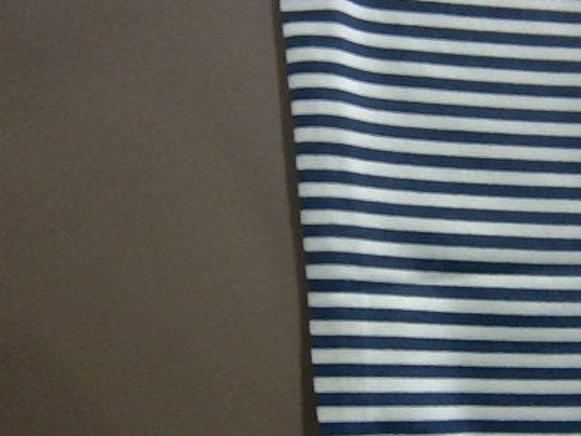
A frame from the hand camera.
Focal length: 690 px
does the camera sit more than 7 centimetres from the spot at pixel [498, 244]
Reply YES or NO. YES
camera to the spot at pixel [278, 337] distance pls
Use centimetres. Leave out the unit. 15.9
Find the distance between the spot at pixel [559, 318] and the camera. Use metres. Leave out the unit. 0.164
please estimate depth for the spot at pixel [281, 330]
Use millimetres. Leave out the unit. 160
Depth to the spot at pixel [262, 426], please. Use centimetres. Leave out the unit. 15.7
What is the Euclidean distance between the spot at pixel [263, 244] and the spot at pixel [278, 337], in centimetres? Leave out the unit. 2.2
